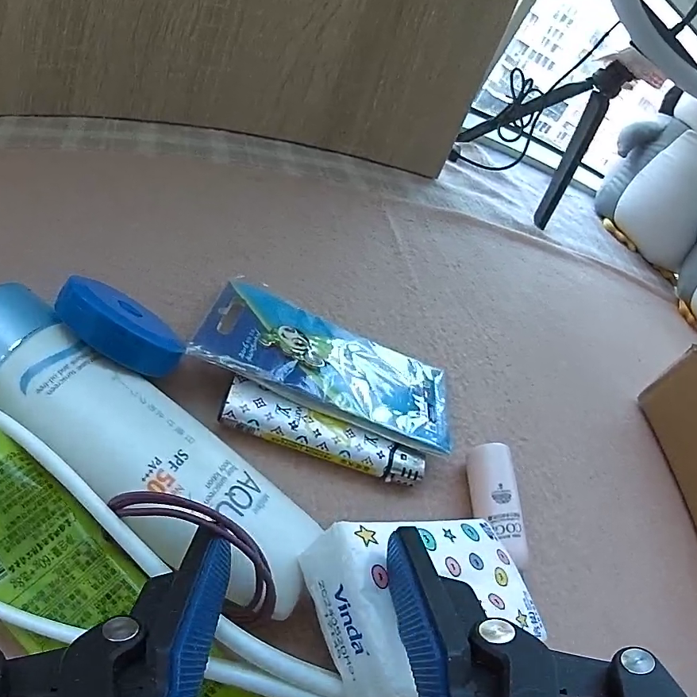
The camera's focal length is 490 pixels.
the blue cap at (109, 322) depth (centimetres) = 13.7
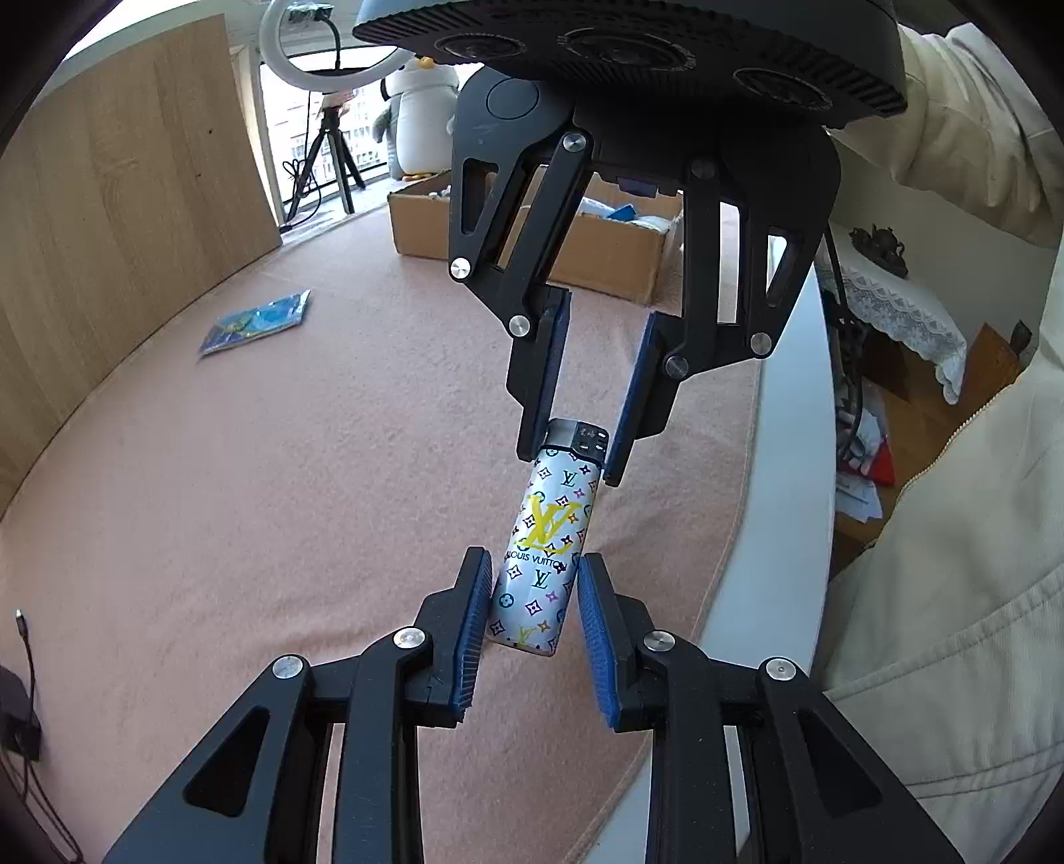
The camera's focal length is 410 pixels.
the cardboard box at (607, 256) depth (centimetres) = 27.6
